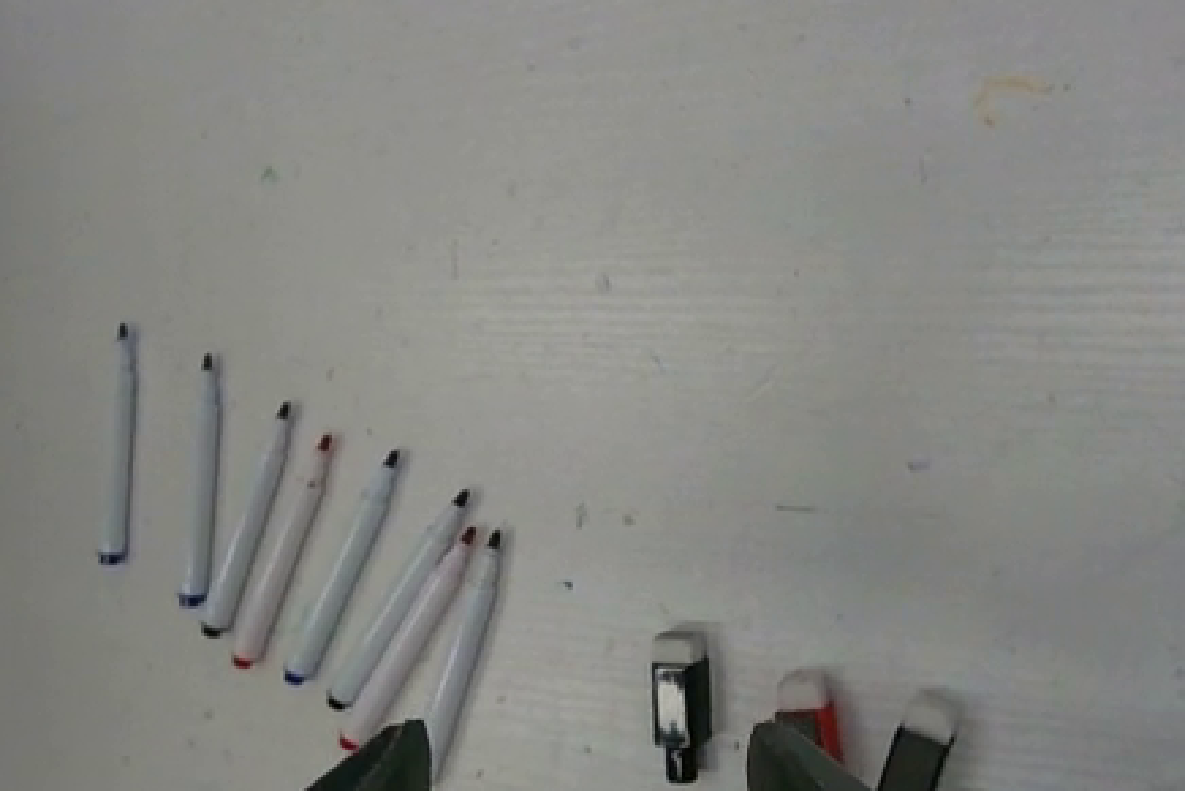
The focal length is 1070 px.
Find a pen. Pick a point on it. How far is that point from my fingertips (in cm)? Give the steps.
Where the fingertips would meet: at (587, 683), depth ≈ 14.9 cm
Pen: at (324, 612), depth ≈ 34.5 cm
Forward = object depth - fingertip depth = 34.5 - 14.9 = 19.6 cm
Right of the fingertips ≈ -8.7 cm
Down from the fingertips ≈ 0.1 cm
Total distance = √(forward² + right² + down²) = √(19.6² + (-8.7)² + 0.1²) = 21.4 cm
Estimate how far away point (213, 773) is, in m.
0.384
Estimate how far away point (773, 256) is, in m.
0.272
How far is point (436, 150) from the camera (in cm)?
31.6
